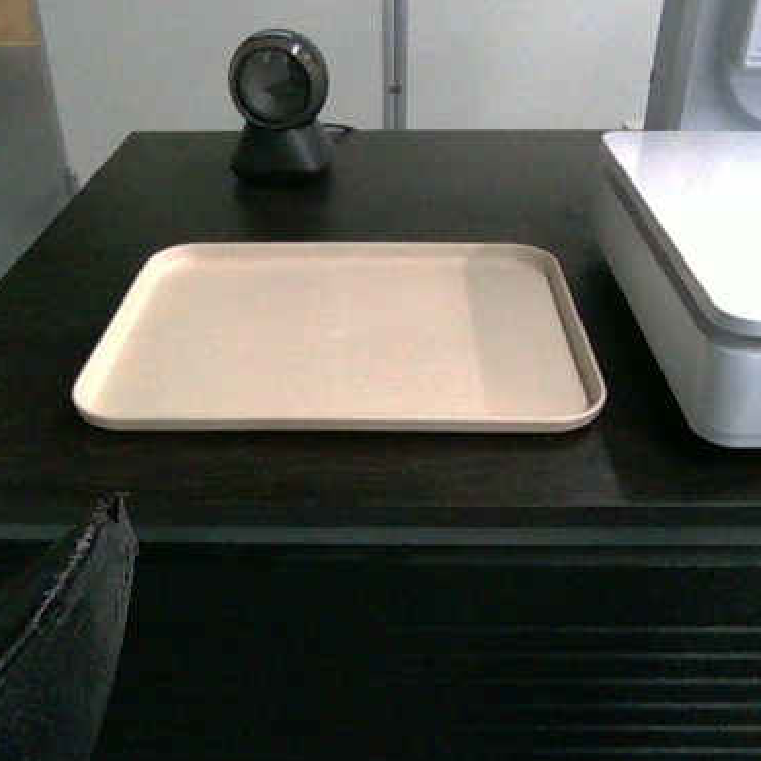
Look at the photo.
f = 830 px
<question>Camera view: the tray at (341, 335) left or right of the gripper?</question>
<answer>Left, judging by the image.</answer>
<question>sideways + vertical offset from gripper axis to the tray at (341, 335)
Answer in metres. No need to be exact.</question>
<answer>Move the gripper 0.04 m to the left and 0.21 m down.</answer>
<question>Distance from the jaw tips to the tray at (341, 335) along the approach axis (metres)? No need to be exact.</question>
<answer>0.38 m or so.</answer>
